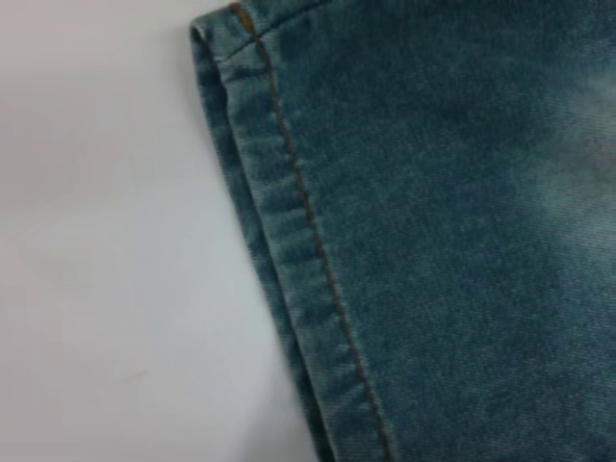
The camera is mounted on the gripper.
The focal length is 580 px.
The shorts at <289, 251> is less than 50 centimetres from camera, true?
yep
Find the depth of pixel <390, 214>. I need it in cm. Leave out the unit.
19.2
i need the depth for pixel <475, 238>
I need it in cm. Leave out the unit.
19.1
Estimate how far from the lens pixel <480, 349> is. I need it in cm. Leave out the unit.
18.9
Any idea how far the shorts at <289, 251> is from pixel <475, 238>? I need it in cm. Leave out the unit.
6.1
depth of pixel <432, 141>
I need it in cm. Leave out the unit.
19.2
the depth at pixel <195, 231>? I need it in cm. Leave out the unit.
19.7
